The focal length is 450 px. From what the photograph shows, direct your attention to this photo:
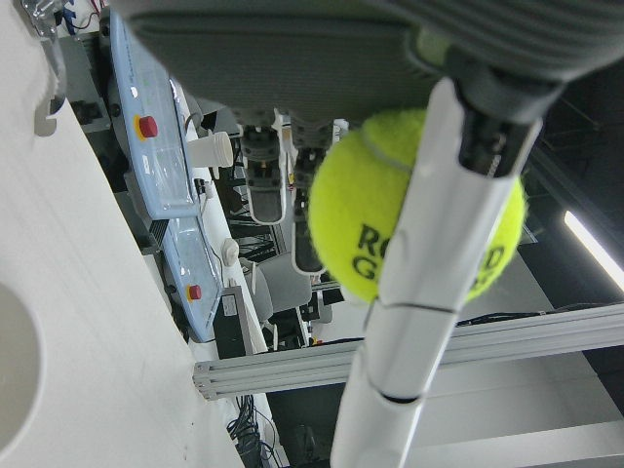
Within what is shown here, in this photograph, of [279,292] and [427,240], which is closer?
[427,240]

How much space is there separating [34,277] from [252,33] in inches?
15.44

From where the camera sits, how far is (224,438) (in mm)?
816

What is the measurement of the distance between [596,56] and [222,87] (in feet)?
0.21

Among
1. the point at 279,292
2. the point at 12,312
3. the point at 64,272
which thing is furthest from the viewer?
the point at 279,292

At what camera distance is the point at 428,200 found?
79 mm

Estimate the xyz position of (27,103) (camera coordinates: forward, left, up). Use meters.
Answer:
(0.412, 0.262, 0.118)

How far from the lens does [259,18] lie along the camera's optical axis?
0.07 meters

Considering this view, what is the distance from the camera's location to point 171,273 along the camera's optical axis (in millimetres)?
838

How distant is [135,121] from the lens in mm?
601

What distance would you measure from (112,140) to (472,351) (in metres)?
0.62

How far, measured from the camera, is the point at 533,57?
0.06 meters

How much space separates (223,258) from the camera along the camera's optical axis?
1315 mm

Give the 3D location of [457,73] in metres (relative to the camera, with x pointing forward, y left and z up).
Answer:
(0.071, -0.023, 0.025)

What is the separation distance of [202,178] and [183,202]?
1.339 feet

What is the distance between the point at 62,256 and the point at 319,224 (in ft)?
1.32

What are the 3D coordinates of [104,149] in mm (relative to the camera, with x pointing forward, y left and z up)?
(656, 304, 120)

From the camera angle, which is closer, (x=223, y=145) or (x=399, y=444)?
(x=399, y=444)

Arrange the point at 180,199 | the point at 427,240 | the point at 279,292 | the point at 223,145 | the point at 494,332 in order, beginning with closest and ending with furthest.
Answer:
1. the point at 427,240
2. the point at 494,332
3. the point at 180,199
4. the point at 223,145
5. the point at 279,292

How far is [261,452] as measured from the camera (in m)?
1.13

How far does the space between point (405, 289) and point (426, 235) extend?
1.2cm

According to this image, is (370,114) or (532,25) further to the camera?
(370,114)

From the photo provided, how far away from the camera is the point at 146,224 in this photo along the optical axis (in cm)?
68.2
